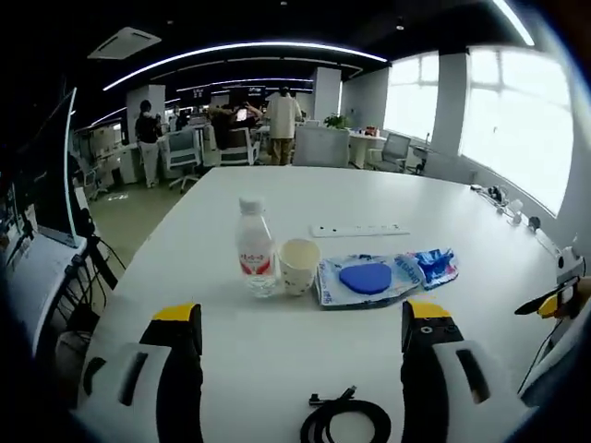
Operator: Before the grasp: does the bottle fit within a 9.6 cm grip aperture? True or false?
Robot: true
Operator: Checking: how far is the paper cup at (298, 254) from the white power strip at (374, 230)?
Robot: ~28.6 cm
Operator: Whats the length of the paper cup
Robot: ~9.3 cm
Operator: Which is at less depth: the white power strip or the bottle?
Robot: the bottle
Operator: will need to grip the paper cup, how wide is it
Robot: ~5.4 cm
